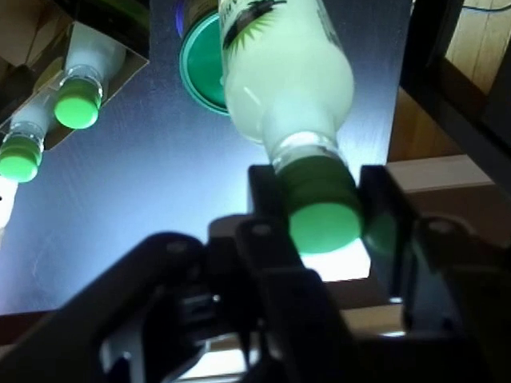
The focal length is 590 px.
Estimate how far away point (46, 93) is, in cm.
36.4
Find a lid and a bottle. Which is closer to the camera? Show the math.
Lid: pixel (319, 188), depth ≈ 15.8 cm
Bottle: pixel (287, 72), depth ≈ 19.9 cm
Comparison: 15.8 < 19.9
Closer: lid
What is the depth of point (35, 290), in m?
0.703
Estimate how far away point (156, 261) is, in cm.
11.5
